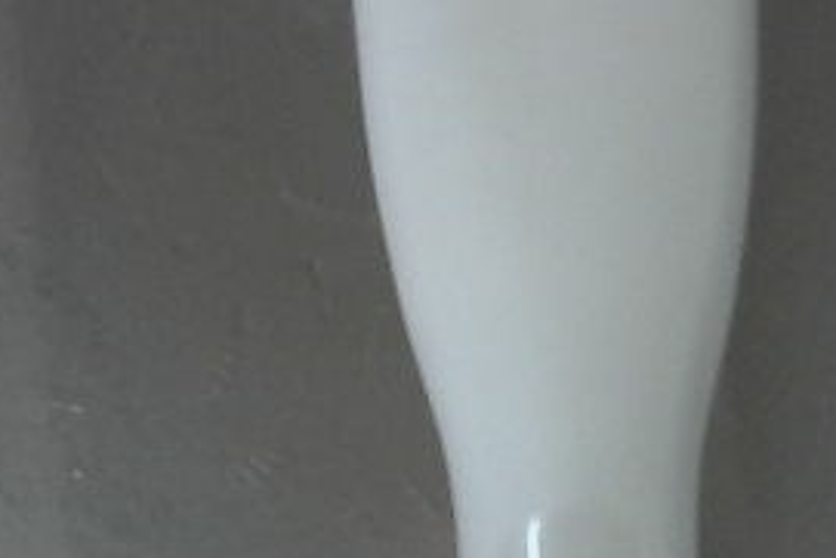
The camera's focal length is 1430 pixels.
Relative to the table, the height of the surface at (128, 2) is zero centimetres.
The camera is twenty centimetres above the table.
